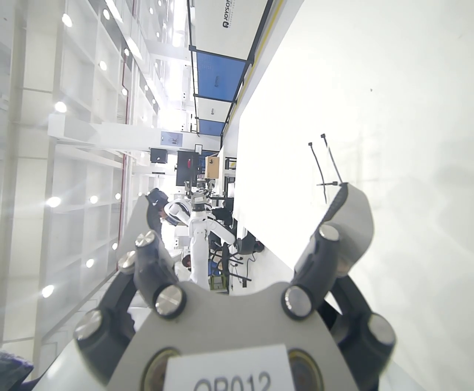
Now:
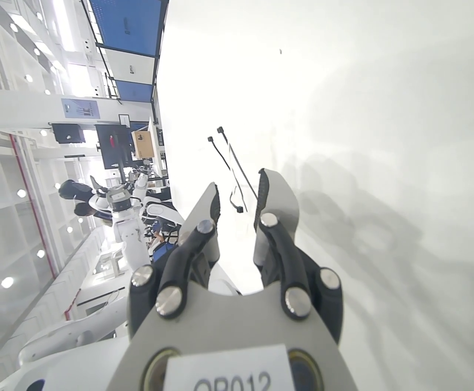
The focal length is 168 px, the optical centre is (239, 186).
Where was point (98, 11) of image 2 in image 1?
[200, 73]
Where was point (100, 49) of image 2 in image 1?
[195, 97]
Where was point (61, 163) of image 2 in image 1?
[146, 178]
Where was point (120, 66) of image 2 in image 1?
[205, 109]
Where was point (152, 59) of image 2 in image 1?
[229, 103]
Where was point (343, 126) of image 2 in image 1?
[420, 129]
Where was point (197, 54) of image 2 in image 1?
[291, 96]
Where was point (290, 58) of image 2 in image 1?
[379, 93]
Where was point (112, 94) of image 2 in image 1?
[193, 130]
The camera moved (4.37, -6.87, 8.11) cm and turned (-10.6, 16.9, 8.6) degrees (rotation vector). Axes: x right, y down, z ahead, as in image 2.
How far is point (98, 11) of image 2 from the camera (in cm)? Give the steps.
In image 1: (200, 73)
Lens distortion: too large to triangulate
Estimated depth ≈ 235.6 cm
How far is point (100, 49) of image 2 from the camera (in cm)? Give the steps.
In image 1: (195, 97)
Lens distortion: small
Without the rotation = (195, 97) rotated by (10.6, -16.9, -8.6) degrees = (104, 47)
Parallax in x = 104 - 100 = 4 px, too small to triangulate
Estimated depth ≈ 301.2 cm
